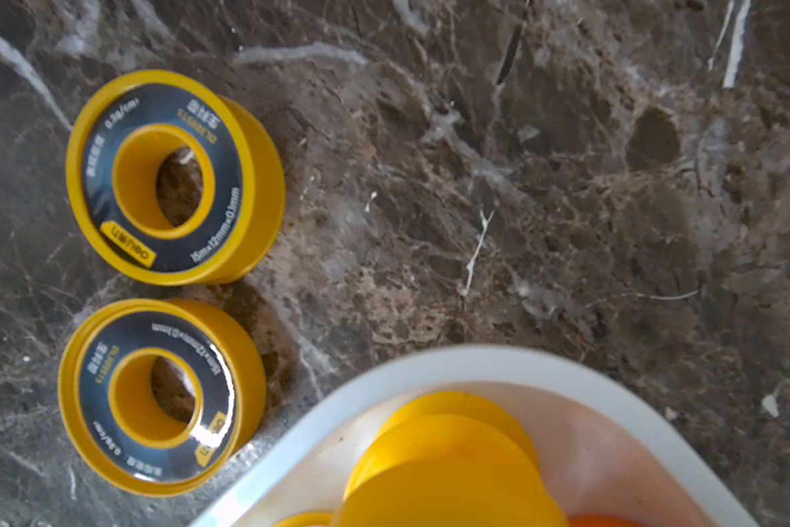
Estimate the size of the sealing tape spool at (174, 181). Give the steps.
Physical size ≈ 5.4 cm
Edge pixels: (125, 273), (220, 96)
Apparent size = √((220 − 125)² + (273 − 96)²) = 201 px
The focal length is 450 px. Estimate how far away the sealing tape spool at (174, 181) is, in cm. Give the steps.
Distance = focal length × physical size / apparent size = 450 × 5.4 / 201 = 12.1 cm
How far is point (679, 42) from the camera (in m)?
0.13
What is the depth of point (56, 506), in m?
0.16
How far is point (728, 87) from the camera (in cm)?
13.3
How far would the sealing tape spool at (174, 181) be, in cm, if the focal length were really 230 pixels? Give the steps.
Distance = focal length × physical size / apparent size = 230 × 5.4 / 201 = 6.2 cm
